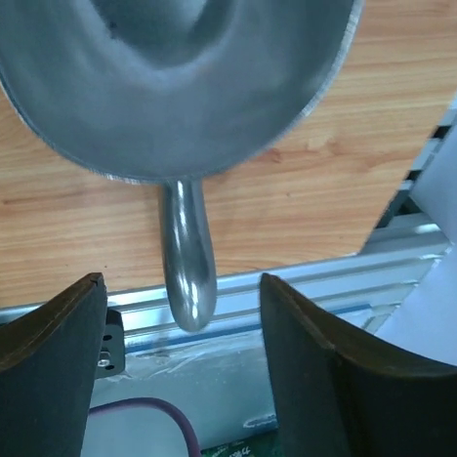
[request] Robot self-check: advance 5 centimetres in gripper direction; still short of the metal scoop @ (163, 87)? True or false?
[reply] False
